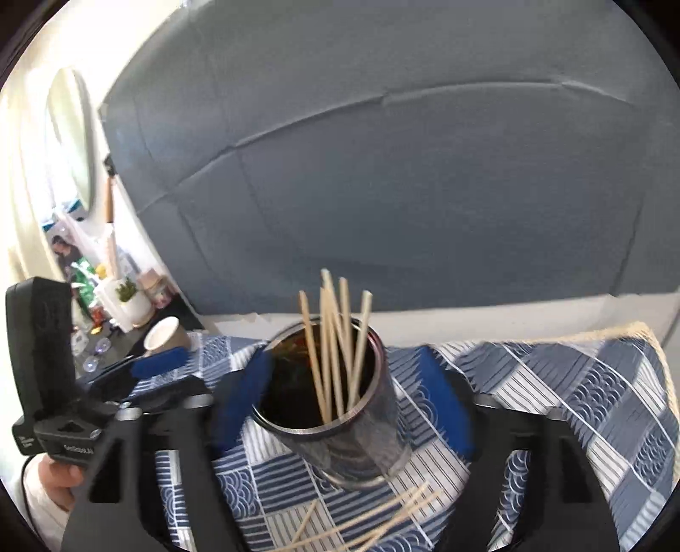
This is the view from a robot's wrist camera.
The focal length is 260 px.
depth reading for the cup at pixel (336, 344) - 20.0 centimetres
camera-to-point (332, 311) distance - 19.8 centimetres
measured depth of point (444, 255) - 31.9 centimetres
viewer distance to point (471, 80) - 17.7 centimetres
